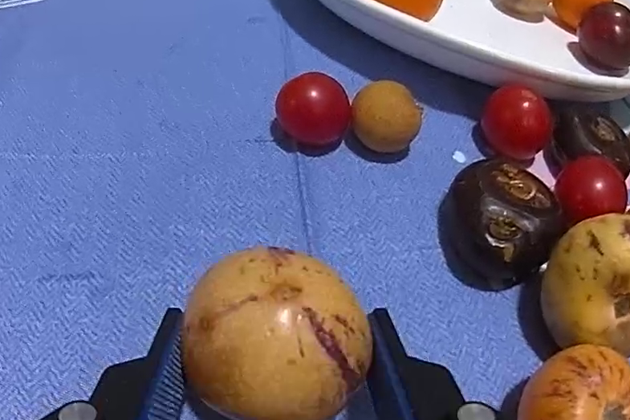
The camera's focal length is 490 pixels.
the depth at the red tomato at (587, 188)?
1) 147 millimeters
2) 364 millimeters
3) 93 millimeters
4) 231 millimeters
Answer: 1
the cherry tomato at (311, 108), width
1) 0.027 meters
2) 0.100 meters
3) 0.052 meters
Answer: 1
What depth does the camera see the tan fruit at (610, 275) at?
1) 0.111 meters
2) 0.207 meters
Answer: 1
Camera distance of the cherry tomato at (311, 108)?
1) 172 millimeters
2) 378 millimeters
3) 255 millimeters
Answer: 1
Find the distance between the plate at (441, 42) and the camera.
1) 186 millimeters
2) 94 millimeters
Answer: 1
